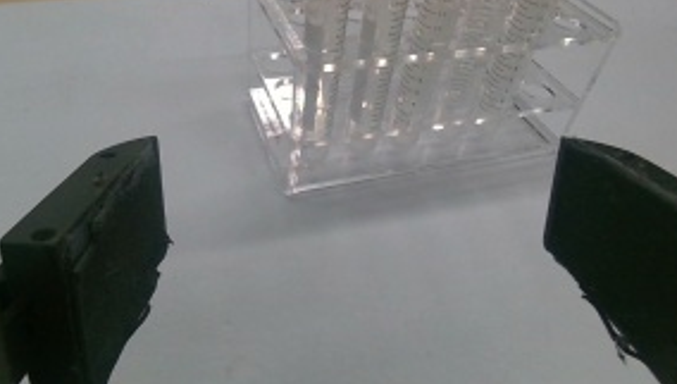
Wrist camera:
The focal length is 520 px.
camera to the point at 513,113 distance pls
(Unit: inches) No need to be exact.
10
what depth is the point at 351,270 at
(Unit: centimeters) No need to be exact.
21
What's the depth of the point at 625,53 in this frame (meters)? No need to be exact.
0.38
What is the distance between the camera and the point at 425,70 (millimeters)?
218
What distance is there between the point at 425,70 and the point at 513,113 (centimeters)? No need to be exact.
6
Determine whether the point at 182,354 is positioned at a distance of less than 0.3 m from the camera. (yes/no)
yes
